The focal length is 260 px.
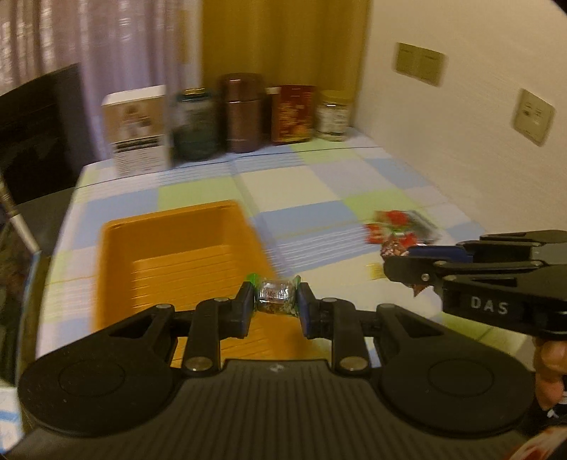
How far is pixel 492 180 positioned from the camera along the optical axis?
17.07 inches

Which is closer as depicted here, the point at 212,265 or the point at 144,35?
the point at 212,265

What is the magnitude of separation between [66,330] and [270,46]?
29.65 inches

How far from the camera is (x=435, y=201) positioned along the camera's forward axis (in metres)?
0.547

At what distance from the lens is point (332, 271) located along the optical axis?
0.383 metres

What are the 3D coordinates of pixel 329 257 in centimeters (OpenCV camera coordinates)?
(8.3, 5.2, 40.4)

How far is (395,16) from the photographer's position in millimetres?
519

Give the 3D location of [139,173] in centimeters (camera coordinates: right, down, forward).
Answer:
(-31.6, -11.5, 54.8)

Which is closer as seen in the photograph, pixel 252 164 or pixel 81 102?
pixel 252 164

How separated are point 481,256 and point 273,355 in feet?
0.775

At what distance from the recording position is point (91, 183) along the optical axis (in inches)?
20.25

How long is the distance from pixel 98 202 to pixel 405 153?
2.576 ft

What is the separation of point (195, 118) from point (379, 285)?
0.507m

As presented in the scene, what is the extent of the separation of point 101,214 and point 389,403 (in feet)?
1.779

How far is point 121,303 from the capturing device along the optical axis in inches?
10.95

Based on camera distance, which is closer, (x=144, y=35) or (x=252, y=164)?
(x=252, y=164)

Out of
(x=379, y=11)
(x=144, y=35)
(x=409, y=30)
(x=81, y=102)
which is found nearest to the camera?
(x=409, y=30)

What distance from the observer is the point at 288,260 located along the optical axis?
396 mm

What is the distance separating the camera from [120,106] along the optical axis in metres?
0.435

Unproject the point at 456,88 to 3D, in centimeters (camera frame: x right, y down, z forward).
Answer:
(42.0, -31.6, 45.0)

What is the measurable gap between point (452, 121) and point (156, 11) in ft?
4.700

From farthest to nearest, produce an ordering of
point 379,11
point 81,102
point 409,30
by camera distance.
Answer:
point 81,102 → point 379,11 → point 409,30

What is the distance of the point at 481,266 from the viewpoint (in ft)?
0.359
